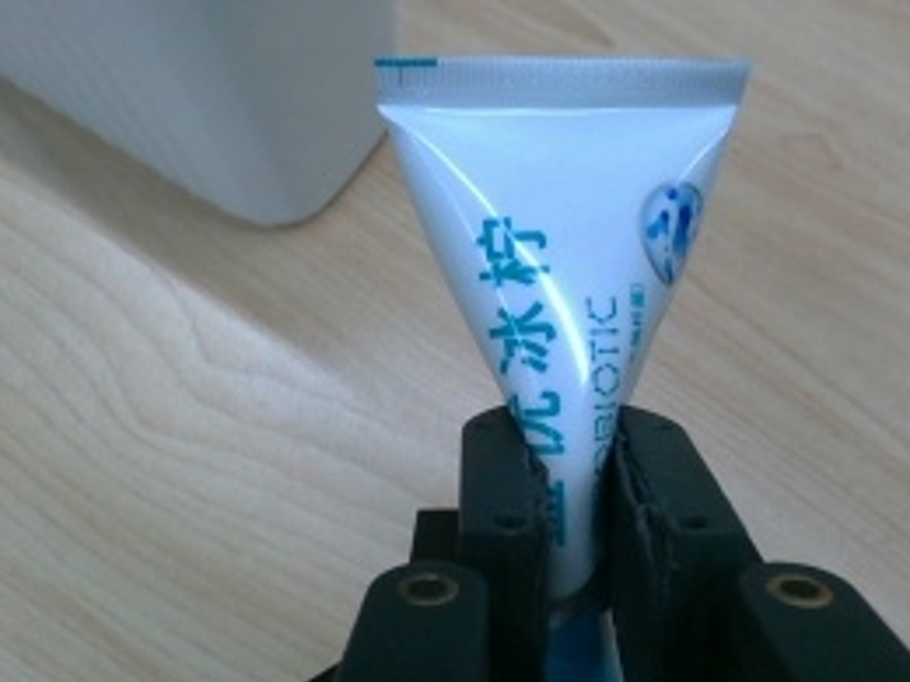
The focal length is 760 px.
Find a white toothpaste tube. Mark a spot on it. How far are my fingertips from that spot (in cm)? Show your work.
Where the fingertips would meet: pixel (559, 463), depth ≈ 11.2 cm
White toothpaste tube: pixel (558, 148), depth ≈ 8.0 cm
Ahead = object depth − fingertip depth = 8.0 − 11.2 = -3.2 cm
Right of the fingertips ≈ -0.3 cm
Down from the fingertips ≈ -3.5 cm
Total distance = √(ahead² + right² + down²) = √((-3.2)² + (-0.3)² + (-3.5)²) = 4.8 cm
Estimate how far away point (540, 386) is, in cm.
8.7
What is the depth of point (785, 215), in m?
0.23
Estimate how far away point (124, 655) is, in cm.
19.5
